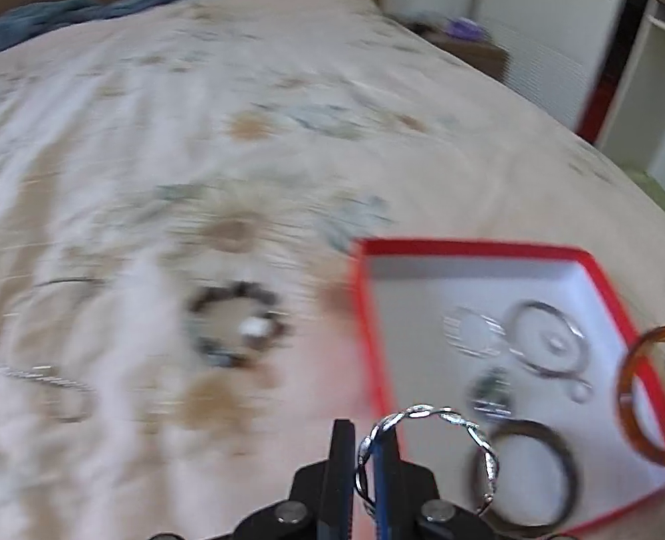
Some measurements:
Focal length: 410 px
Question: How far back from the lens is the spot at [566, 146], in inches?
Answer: Around 20 in.

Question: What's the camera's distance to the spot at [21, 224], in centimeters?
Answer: Around 32 cm.

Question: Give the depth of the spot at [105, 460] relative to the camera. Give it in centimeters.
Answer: Around 20 cm.

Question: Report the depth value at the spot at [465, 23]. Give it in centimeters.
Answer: Around 151 cm.

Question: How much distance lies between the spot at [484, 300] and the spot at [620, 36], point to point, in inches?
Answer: Around 56 in.

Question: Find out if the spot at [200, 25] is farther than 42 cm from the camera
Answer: Yes.

